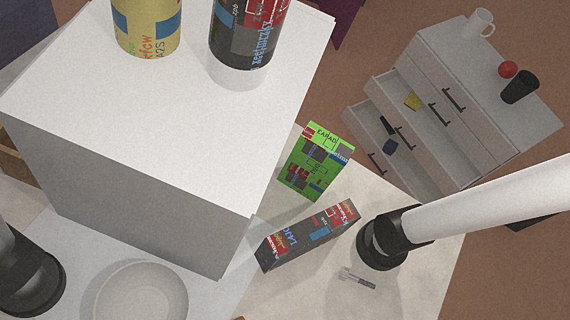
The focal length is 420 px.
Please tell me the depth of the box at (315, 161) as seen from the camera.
around 0.705 metres
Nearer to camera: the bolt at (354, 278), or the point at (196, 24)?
the point at (196, 24)
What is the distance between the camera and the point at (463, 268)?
around 1.866 metres
